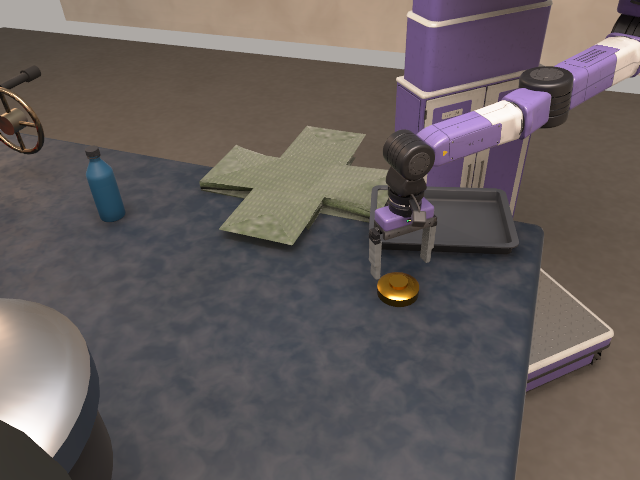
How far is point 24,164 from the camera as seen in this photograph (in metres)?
1.726

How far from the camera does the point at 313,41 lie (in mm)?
4967

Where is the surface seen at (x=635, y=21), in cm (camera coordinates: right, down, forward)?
(71.2, -49.3, 127.1)

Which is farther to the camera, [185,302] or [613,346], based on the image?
[613,346]

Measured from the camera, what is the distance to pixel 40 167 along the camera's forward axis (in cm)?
170.8

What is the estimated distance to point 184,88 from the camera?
14.144 feet

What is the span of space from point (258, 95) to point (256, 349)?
130.86 inches

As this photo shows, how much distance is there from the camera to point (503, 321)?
3.756 ft

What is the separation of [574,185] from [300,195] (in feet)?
7.052

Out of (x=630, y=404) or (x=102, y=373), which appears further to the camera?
(x=630, y=404)

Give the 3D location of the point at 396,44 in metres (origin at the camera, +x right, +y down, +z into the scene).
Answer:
(0.641, -1.638, 4.715)

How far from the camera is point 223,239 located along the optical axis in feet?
4.572

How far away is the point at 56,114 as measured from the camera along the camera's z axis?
4027 millimetres

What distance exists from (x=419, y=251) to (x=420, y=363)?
0.336 metres

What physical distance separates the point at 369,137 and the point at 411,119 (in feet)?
5.618

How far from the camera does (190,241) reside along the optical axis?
139.2 cm

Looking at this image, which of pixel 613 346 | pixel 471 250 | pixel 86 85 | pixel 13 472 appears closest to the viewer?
pixel 13 472

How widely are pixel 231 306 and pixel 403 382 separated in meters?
0.402

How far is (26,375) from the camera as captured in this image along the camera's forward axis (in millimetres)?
628

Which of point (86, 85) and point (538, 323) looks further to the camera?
point (86, 85)

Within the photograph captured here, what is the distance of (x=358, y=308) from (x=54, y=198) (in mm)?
942

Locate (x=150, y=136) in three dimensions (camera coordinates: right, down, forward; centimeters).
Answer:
(-111.6, -68.1, 370.5)

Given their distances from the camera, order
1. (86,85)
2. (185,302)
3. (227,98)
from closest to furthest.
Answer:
(185,302)
(227,98)
(86,85)
